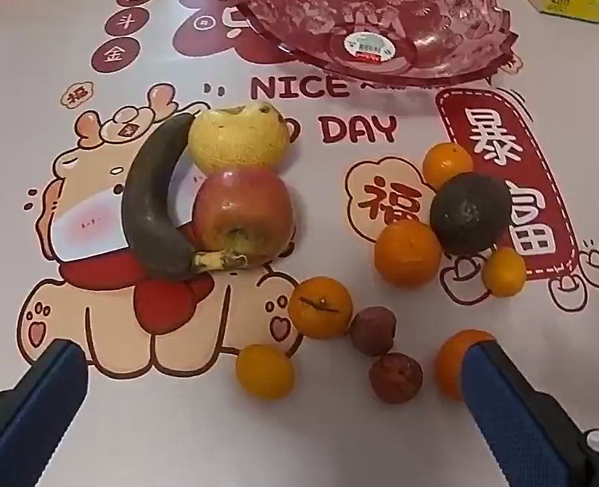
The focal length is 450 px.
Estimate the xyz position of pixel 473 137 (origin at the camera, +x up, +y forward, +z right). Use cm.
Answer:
(9.5, 38.1, 16.1)

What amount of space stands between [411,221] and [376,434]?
0.459 ft

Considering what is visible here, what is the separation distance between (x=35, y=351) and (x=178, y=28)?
36.8 centimetres

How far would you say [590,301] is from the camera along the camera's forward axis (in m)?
0.305

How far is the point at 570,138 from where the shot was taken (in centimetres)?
39.1

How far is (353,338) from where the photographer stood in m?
0.270

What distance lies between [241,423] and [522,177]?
0.307m

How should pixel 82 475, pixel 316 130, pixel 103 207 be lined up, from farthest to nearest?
pixel 316 130
pixel 103 207
pixel 82 475

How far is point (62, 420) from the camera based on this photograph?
90 millimetres

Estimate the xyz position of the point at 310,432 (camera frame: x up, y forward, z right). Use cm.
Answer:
(-11.6, 25.7, 0.8)

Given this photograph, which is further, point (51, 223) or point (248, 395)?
point (51, 223)

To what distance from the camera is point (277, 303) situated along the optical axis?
0.975ft

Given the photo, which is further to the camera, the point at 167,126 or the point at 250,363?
the point at 167,126

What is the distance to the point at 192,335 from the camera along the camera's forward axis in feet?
0.926

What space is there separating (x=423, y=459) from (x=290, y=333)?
4.73 inches

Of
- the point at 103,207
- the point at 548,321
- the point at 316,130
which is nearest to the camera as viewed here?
the point at 548,321

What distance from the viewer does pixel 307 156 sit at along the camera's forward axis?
0.359m

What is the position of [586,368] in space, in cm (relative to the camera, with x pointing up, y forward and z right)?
(-9.7, 27.9, 21.8)

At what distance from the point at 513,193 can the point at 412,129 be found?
106 millimetres

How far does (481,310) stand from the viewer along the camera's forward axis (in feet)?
0.985

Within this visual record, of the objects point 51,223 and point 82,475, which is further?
point 51,223

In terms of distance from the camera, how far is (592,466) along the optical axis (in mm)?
62
